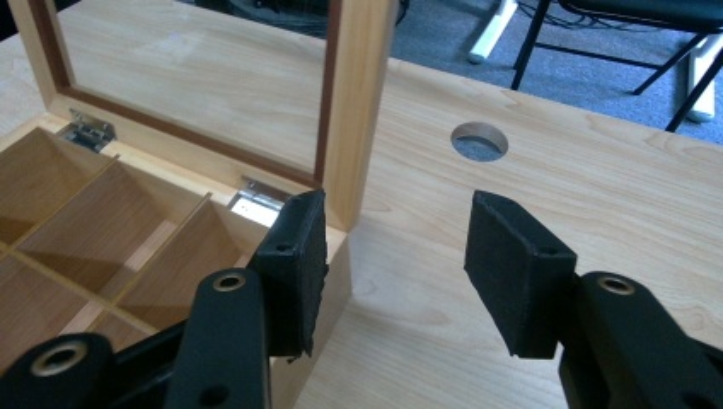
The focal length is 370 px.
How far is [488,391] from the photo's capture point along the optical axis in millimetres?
209

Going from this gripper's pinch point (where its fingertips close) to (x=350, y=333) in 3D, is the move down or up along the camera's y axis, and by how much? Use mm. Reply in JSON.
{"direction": "down", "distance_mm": 71}

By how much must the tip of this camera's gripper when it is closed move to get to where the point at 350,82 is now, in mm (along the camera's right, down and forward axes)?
(-13, -59, 40)

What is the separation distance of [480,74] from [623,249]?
50.06 inches

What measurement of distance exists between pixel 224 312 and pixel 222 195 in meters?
0.15

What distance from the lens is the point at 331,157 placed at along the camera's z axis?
174 millimetres

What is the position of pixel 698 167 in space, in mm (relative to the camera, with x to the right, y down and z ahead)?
(281, -31, 305)

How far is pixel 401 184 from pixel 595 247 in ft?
0.48

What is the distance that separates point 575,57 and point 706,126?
49.5 cm

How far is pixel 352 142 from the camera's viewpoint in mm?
166

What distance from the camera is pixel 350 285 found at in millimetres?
235

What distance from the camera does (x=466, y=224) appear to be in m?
0.28

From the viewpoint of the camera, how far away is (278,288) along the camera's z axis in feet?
0.24

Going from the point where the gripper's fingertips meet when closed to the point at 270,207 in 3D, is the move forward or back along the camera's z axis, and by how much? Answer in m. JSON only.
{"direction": "forward", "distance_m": 0.085}

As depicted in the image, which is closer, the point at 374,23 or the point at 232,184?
the point at 374,23

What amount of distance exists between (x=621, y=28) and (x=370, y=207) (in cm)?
182.8

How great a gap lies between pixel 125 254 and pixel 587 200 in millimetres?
341

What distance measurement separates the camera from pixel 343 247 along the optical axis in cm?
18.9

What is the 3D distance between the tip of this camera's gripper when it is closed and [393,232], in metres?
0.16

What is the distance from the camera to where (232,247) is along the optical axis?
0.781ft

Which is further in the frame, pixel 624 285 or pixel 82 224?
pixel 82 224

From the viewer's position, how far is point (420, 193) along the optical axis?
0.29m

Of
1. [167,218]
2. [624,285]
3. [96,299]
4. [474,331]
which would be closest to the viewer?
[624,285]

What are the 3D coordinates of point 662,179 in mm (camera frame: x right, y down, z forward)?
(245, -21, 297)

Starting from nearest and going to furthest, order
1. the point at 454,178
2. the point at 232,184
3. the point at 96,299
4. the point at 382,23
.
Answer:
the point at 382,23
the point at 96,299
the point at 232,184
the point at 454,178

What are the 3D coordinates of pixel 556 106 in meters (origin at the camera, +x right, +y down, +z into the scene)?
(0.189, -0.095, 0.353)

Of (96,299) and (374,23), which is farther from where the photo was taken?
(96,299)
